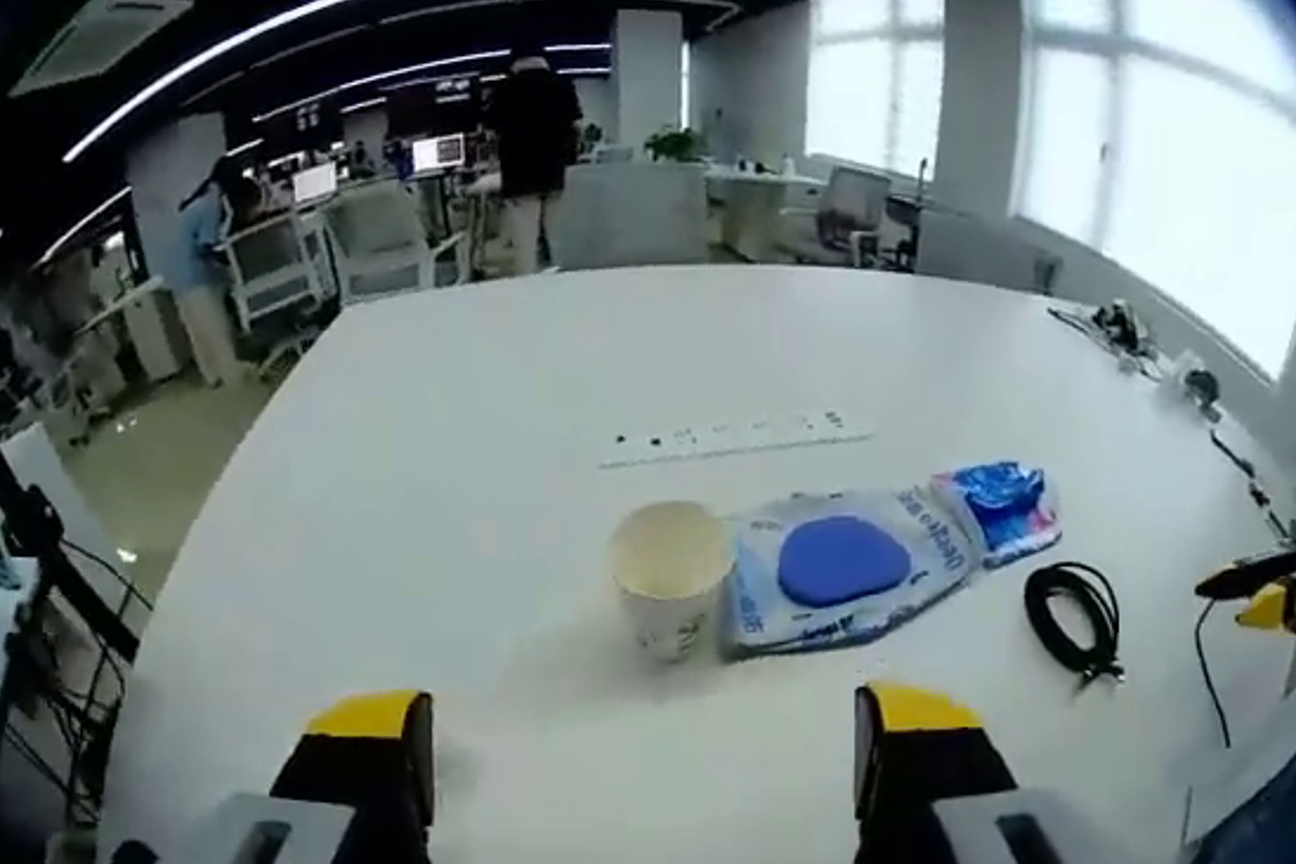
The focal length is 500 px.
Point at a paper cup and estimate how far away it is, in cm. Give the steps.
Pixel: (671, 551)
Opposite edges: (622, 596), (732, 560)
Span in the image = √((732 − 622)² + (596 − 560)²) = 116 px
True span ≈ 6.0 cm
Depth = focal length × true span ÷ span in the image = 500 × 6.0 ÷ 116 = 25.9 cm
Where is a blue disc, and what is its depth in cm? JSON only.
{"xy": [834, 558], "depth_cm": 34.1}
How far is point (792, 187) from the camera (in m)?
2.85
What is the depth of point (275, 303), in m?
2.01
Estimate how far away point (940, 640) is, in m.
0.29
